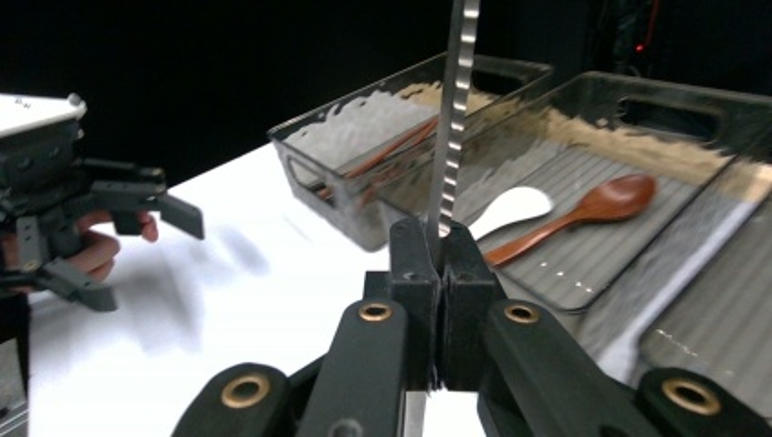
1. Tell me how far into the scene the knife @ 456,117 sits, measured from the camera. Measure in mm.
77 millimeters
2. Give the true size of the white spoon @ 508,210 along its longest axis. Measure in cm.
6.5 centimeters
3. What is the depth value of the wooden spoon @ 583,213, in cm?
31.1 centimeters
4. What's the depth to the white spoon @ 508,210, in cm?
32.9 centimeters
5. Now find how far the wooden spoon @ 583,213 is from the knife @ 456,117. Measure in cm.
27.4 centimeters
